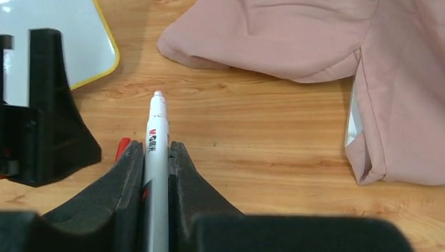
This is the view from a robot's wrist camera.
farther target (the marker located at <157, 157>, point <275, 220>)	The marker located at <157, 157>
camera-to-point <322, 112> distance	45.3 centimeters
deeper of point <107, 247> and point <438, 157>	Point <438, 157>
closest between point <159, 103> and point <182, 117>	Point <159, 103>
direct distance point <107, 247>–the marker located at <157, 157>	6.3 centimeters
